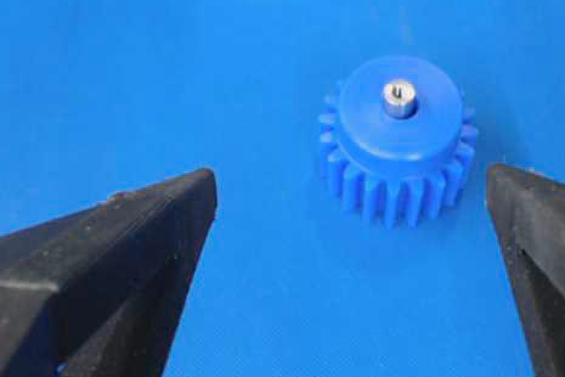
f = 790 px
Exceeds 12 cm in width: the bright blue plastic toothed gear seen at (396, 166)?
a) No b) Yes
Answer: a) No
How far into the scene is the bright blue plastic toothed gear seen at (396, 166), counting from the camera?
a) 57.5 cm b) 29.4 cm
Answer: b) 29.4 cm
